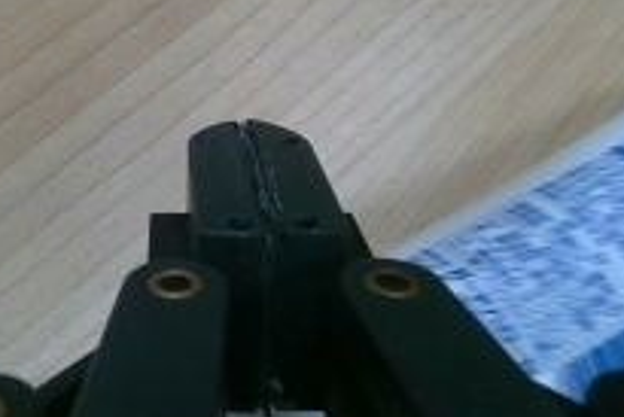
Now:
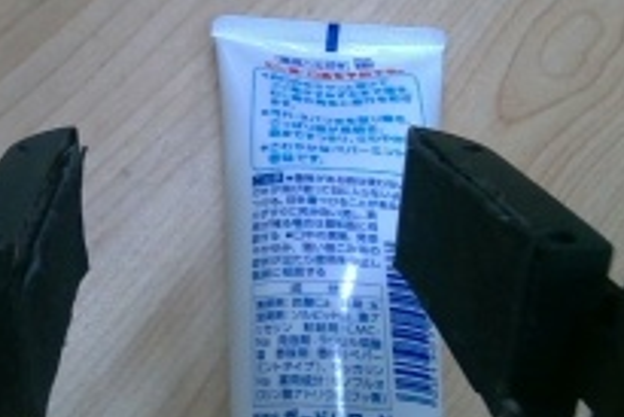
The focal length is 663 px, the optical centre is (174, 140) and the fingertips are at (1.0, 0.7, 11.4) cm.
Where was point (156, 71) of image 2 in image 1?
[322, 58]
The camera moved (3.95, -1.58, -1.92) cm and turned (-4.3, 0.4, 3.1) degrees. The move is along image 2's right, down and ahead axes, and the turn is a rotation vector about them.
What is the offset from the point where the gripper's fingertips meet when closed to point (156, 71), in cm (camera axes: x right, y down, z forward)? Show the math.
Match in image 1: (322, 58)
Lens distortion: small
With the camera's turn undone = (322, 58) rotated by (4.3, -0.4, -3.1) degrees = (313, -1)
Disparity in x = 313 − 156 = 157 px
Pixels from centre = 313 − 174 = 139 px
Depth = (focal length × move right − pixels from centre × move ahead) ÷ disparity = (663 × 3.95 − 139 × (-1.92)) ÷ 157 = (2618.85 − (-266.88)) ÷ 157 = 2885.73 ÷ 157 = 18.4 cm
Right of the camera = (x − centre x) × depth ÷ focal length = (156 − 174) × 18.4 ÷ 663 = -0.5 cm
Down from the camera = (y − centre y) × depth ÷ focal length = (71 − 140) × 18.4 ÷ 663 = -1.9 cm
From the fingertips = (right, down, depth) − fingertips = (-0.5, -1.9, 18.4) − (1.0, 0.7, 11.4) = (-1.5, -2.6, 7.0) cm
Is that point where the fingertips would close? no
